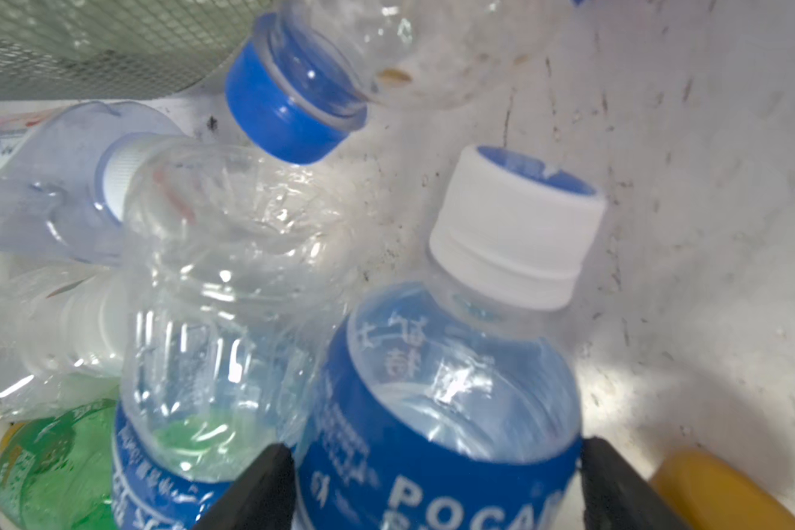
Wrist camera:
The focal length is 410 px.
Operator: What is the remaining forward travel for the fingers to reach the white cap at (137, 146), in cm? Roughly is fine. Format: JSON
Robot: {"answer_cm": 7}
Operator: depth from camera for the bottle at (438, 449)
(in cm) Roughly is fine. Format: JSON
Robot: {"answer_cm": 7}
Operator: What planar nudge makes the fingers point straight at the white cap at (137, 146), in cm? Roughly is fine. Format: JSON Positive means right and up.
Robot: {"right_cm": -10, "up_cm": 5}
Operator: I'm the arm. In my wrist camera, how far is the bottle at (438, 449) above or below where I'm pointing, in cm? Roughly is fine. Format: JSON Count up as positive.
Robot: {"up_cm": 2}
